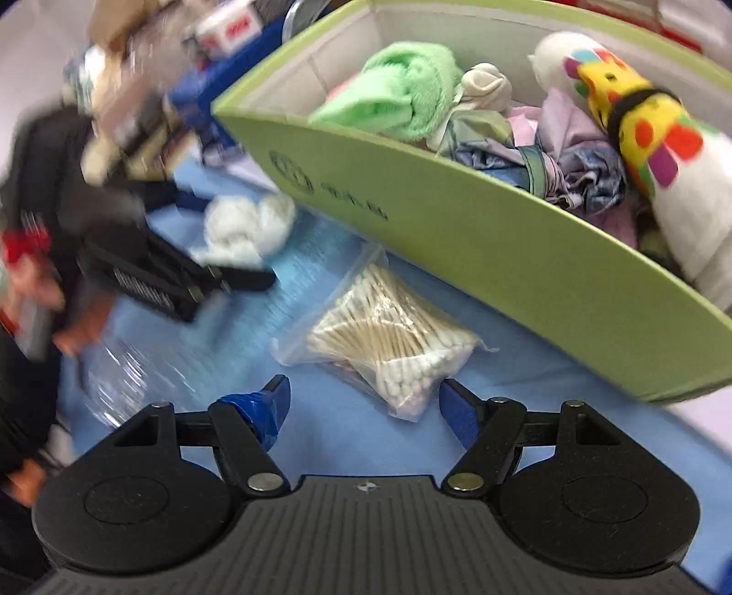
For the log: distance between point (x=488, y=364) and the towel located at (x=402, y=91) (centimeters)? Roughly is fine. About 15cm
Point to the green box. (x=526, y=256)
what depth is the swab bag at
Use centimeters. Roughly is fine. About 15cm
